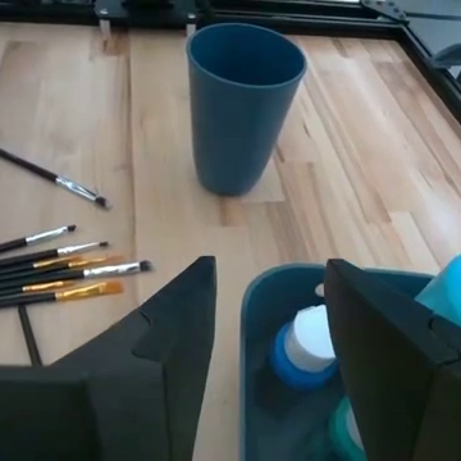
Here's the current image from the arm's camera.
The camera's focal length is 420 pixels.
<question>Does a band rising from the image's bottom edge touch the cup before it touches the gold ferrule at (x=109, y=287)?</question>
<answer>no</answer>
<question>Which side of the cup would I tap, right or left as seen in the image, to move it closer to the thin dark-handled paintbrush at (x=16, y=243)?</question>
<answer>right</answer>
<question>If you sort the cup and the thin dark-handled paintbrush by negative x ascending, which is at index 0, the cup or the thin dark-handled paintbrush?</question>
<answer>the cup</answer>
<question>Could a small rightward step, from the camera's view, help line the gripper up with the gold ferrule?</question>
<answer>no</answer>
